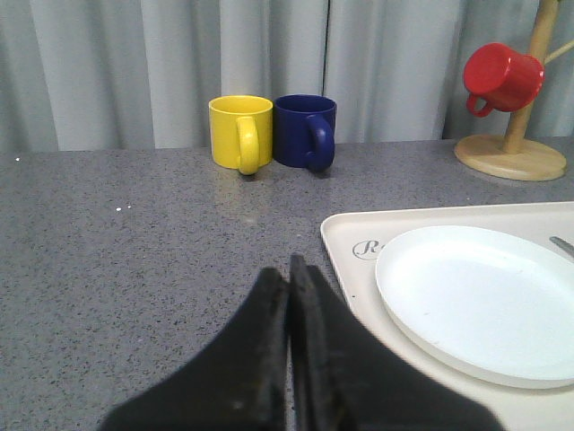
I'm checking: the spot at [215, 290] further than 500 millimeters from the camera? Return JSON.
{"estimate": false}

The spot at [163, 83] is how far from the camera, in mm? A rough figure will do. Return JSON.
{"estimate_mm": 627}

distance the spot at [163, 83] and the spot at [215, 290]
(in mm) A rough figure will do. Return JSON.
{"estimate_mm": 360}

Is the spot at [447, 345] nearer than 200 millimeters to the camera or not? Return JSON.
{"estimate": false}

